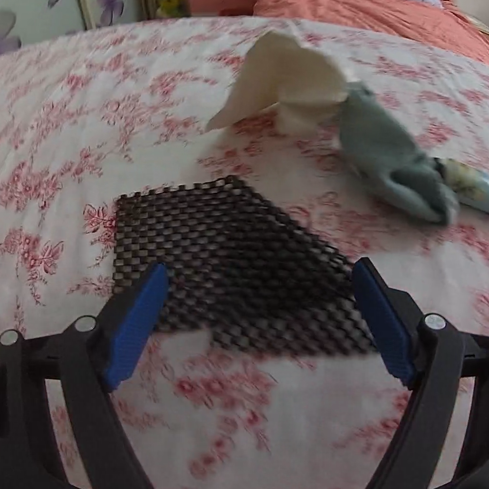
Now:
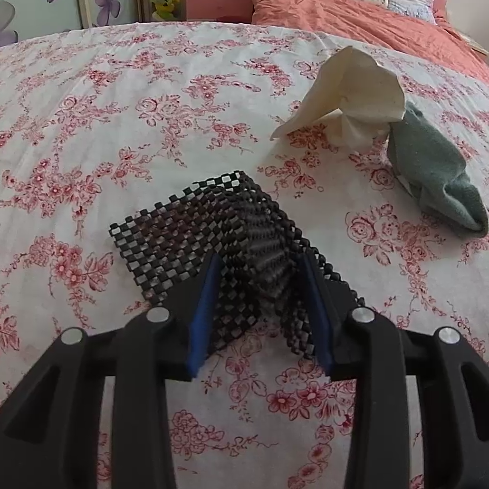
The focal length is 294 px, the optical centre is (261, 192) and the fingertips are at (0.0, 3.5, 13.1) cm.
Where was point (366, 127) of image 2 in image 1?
[308, 112]
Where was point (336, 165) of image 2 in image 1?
[279, 153]
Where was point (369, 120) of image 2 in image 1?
[310, 105]
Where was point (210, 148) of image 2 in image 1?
[158, 143]
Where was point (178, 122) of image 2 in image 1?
[134, 120]
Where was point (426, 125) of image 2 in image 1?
[373, 106]
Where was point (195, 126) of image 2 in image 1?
[148, 123]
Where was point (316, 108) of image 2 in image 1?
[252, 96]
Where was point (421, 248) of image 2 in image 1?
[365, 240]
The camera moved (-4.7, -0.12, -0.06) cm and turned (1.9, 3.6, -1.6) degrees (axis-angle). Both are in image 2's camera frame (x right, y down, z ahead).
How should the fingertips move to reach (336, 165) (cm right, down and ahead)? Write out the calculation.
Same point in image 1: (279, 153)
Lens distortion: small
Without the rotation = (279, 153) rotated by (-1.9, -3.6, 1.6) degrees = (261, 163)
Parallax in x = 261 - 336 = -75 px
Pixels from centre = 261 - 261 = 0 px
Depth = (focal length * move right - pixels from centre * move ahead) / parallax = (294 * (-4.7) - 0 * (-0.06)) / (-75) = (-1381.8 - 0) / (-75) = -1381.8 / (-75) = 18.4 cm
Right of the camera = (x - centre x) * depth / focal length = (336 - 261) * 18.4 / 294 = 4.7 cm
Down from the camera = (y - centre y) * depth / focal length = (165 - 192) * 18.4 / 294 = -1.7 cm
From the fingertips = (right, down, depth) - fingertips = (4.7, -1.7, 18.4) - (0.0, 3.5, 13.1) = (4.7, -5.2, 5.3) cm
Would closing now pinch that exact spot? no
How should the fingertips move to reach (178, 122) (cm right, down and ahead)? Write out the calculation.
Same point in image 1: (134, 120)
Lens distortion: too large to triangulate
Depth: about 19.2 cm
Right of the camera: about -5.7 cm
Down from the camera: about -4.8 cm
From the fingertips = (right, down, depth) - fingertips = (-5.7, -4.8, 19.2) - (0.0, 3.5, 13.1) = (-5.7, -8.3, 6.1) cm
Would closing now pinch that exact spot? no
